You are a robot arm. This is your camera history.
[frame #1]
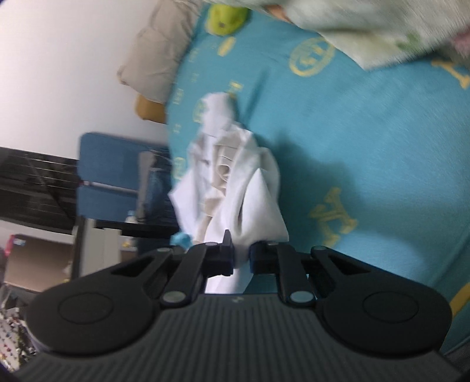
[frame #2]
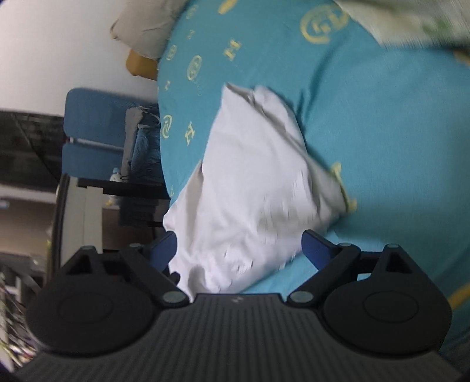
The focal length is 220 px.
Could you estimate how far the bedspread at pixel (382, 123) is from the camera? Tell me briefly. 0.151 m from the camera.
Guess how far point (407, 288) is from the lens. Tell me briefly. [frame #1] 0.049 m.
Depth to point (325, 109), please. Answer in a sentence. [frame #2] The camera is 0.201 m from point (325, 109).
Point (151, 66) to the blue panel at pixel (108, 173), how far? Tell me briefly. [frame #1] ~0.801 m
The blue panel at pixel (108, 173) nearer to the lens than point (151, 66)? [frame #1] no
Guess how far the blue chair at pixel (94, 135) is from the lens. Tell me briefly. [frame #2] Maybe 1.225 m.
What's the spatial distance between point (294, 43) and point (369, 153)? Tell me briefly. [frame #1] approx 0.228 m
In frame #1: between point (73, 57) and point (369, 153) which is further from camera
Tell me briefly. Point (73, 57), by depth.
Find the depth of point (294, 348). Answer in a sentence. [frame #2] It's about 0.037 m away.
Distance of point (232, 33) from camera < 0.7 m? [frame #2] yes
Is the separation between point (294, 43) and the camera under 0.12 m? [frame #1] no
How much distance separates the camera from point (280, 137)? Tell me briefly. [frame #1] About 0.287 m.
